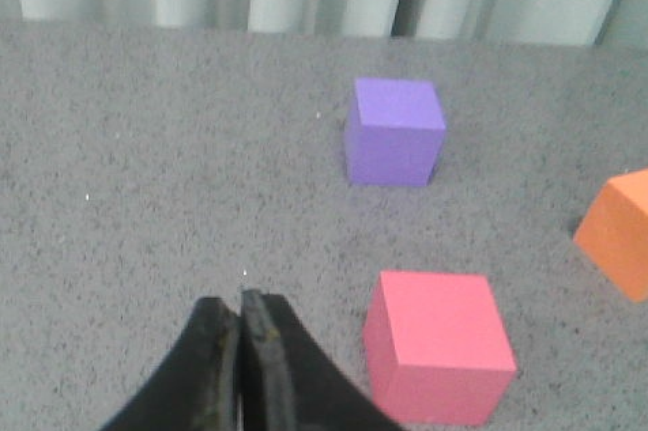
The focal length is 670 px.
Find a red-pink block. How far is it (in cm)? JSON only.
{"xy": [441, 360], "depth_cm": 33.8}
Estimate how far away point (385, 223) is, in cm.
49.0
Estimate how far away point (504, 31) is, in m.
0.717
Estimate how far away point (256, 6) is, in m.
0.681
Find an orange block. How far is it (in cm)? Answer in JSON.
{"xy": [625, 231], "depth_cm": 44.0}
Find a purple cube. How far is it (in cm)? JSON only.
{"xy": [395, 124], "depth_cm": 48.0}
